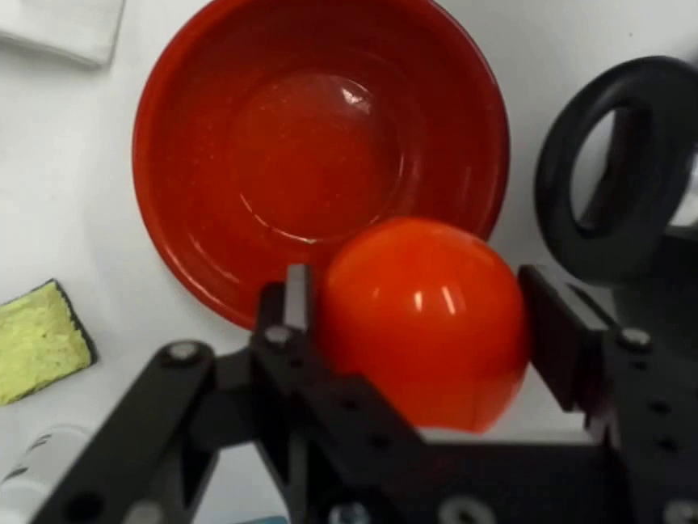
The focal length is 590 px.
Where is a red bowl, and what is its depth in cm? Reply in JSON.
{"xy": [323, 124], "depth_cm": 30.5}
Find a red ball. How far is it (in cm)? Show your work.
Location: (420, 296)
Opposite edges: (336, 254), (520, 383)
Size in pixels = sqrt((520 - 336)^2 + (383 - 254)^2) = 225 px
Physical size ≈ 5.6 cm
Depth = focal length * physical size / size in pixels = 590 * 5.6 / 225 = 14.7 cm
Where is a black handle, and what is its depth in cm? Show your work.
Location: (653, 88)
Opposite edges: (567, 269), (664, 57)
Size in pixels = sqrt((664 - 567)^2 + (269 - 57)^2) = 233 px
Physical size ≈ 7.6 cm
Depth = focal length * physical size / size in pixels = 590 * 7.6 / 233 = 19.2 cm
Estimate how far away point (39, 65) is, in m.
0.307
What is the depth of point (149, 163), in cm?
26.0
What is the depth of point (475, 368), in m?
0.139
